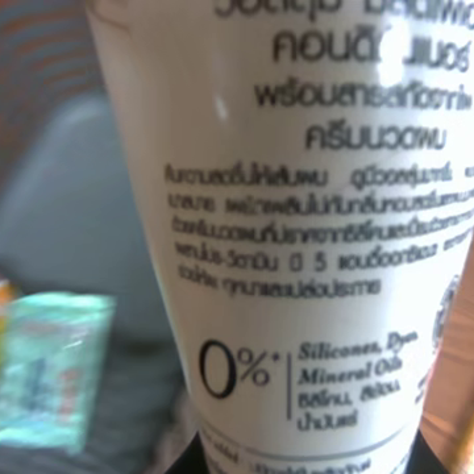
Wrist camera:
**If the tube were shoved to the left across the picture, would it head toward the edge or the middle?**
The middle

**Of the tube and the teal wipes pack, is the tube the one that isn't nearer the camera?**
No

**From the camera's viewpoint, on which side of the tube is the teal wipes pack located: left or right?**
Left

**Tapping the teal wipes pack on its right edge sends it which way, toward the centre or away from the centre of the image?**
Away from the centre

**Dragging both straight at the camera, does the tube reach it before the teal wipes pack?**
Yes

